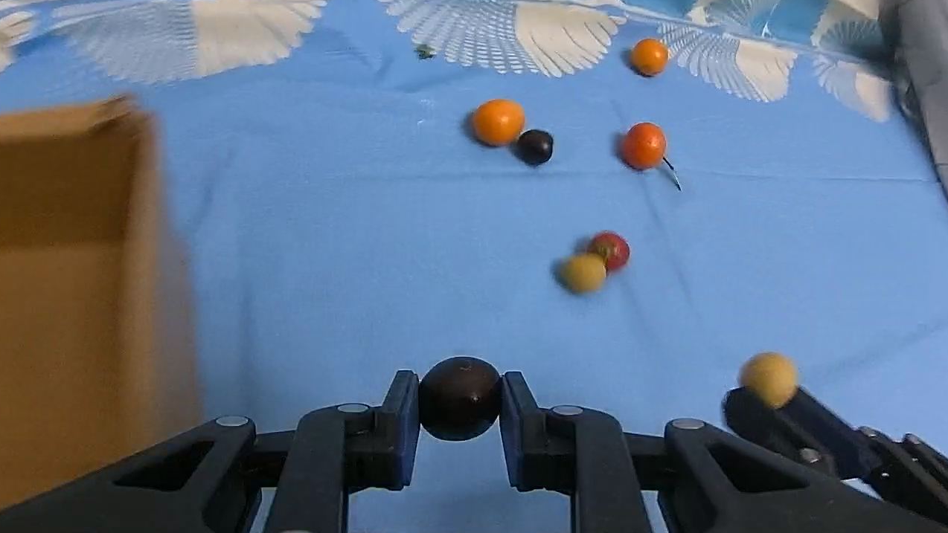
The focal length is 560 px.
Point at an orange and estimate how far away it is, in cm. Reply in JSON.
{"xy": [499, 121], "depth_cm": 39.7}
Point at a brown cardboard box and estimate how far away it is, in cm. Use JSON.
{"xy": [36, 316], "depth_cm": 23.4}
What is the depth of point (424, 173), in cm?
38.4
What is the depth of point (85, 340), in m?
0.24
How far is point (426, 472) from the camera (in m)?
0.28
